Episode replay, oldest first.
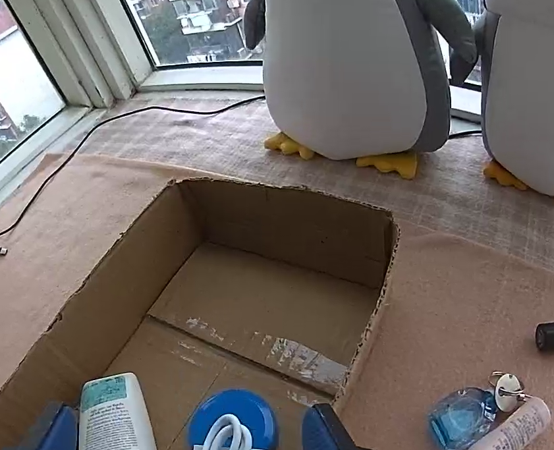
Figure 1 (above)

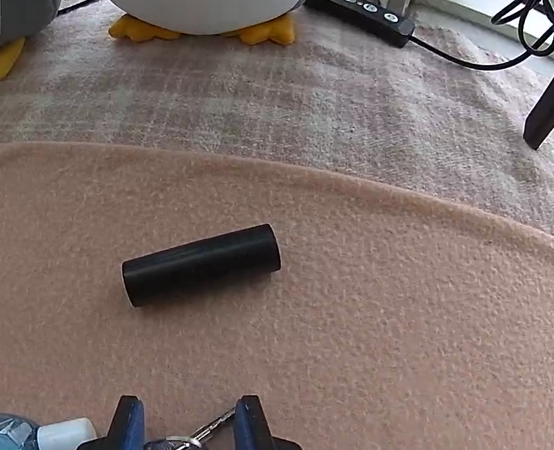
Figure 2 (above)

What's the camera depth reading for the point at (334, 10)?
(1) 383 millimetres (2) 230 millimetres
2
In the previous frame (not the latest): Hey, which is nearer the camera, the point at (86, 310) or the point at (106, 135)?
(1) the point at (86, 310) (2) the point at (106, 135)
1
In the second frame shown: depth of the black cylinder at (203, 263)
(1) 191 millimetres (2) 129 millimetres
2
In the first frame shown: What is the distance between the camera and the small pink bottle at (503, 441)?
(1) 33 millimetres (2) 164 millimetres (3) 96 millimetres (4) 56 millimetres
2
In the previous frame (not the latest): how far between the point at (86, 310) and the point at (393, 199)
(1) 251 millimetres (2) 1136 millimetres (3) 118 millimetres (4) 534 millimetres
1
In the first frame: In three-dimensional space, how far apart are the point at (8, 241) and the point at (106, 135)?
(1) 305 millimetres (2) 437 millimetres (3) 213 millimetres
3
